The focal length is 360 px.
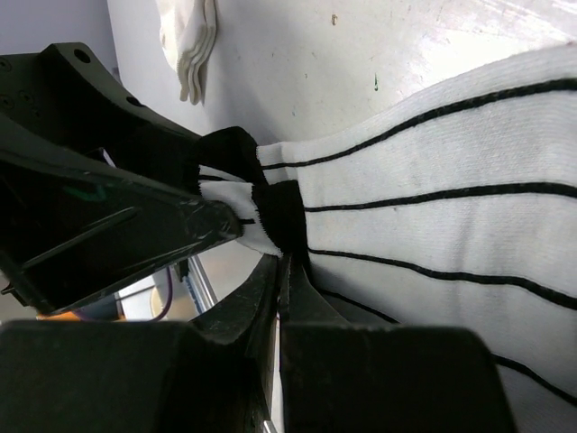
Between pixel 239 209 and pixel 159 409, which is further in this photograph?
pixel 239 209

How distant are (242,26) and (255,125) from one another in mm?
43

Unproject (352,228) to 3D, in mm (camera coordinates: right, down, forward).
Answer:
(17, 4, 108)

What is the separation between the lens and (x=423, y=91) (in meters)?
0.075

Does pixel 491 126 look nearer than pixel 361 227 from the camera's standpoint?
Yes

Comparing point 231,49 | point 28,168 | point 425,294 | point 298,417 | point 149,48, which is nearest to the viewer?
point 298,417

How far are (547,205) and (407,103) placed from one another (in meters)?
0.035

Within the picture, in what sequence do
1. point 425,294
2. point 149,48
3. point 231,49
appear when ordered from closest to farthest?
point 425,294 < point 231,49 < point 149,48

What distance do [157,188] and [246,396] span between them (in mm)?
82

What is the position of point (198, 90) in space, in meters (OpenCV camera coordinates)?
(-0.061, -0.077, 0.220)

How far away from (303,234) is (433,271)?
0.059 m

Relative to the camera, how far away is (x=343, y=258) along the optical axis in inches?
4.54

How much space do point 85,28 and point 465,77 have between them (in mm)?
635

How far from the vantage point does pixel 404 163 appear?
83mm

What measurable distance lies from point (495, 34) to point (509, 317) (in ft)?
0.177

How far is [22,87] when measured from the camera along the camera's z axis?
0.152 meters

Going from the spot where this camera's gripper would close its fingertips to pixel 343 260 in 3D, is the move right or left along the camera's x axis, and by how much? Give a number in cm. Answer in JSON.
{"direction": "right", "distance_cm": 2.1}

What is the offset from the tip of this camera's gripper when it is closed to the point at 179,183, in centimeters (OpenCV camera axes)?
(-5.1, -3.4, 2.3)

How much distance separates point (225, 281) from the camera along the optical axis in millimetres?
292

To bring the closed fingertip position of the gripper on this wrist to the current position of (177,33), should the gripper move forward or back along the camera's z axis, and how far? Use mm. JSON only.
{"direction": "forward", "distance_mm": 59}

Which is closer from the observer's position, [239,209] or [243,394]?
[243,394]

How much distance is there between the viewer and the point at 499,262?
2.65 inches

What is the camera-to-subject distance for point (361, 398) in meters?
0.030

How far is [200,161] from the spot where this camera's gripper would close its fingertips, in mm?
54

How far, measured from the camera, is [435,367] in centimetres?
3.1

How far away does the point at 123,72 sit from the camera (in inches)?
20.67

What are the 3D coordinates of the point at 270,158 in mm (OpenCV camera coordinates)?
(-10, -22, 141)
